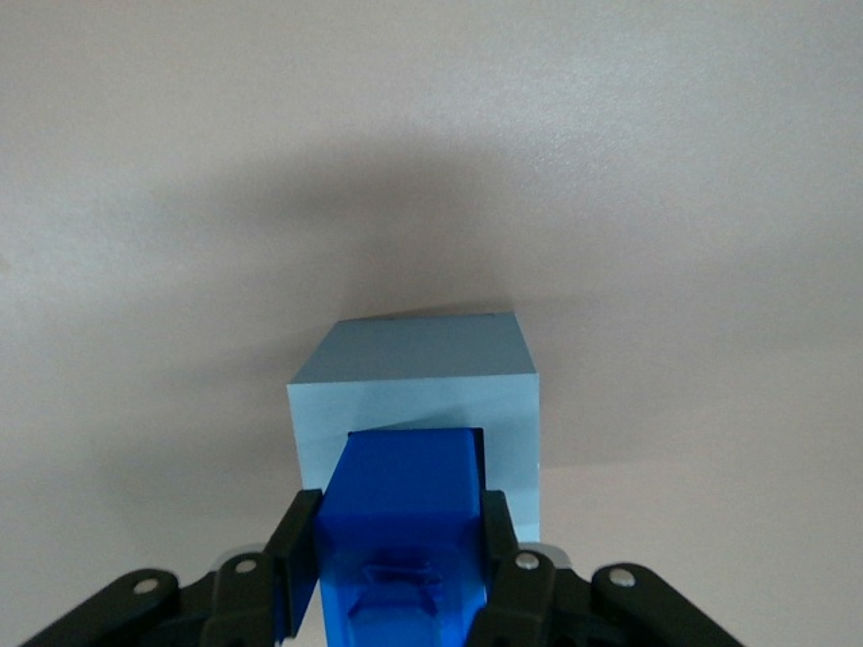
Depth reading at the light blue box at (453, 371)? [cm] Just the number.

19.0

